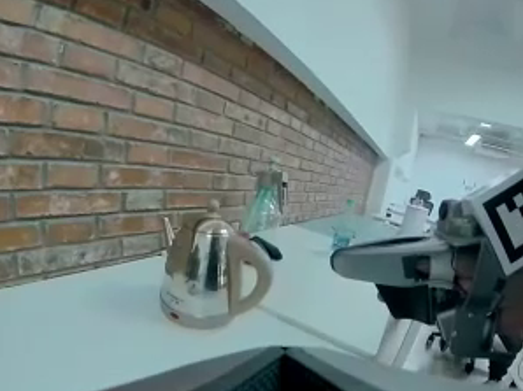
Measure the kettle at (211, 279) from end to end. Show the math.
Real span ~ 18.2 cm
Endpoints: (173, 239), (240, 310)
Apparent span = sqrt((240 - 173)**2 + (310 - 239)**2) = 98 px
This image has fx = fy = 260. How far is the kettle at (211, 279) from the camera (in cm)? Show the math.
Depth = focal length * real span / apparent span = 260 * 18.2 / 98 = 48.3 cm
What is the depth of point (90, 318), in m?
0.39
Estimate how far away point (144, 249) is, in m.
0.67
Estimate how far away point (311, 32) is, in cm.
88.0
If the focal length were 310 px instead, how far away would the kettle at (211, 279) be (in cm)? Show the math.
Depth = focal length * real span / apparent span = 310 * 18.2 / 98 = 57.6 cm
